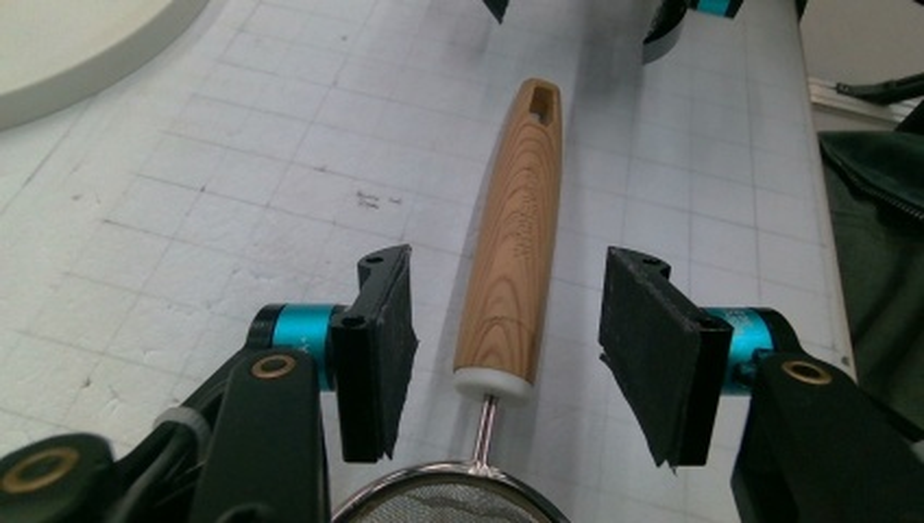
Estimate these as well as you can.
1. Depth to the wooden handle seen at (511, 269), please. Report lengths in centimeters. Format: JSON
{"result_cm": 12.7}
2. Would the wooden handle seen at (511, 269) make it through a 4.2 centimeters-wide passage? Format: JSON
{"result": true}
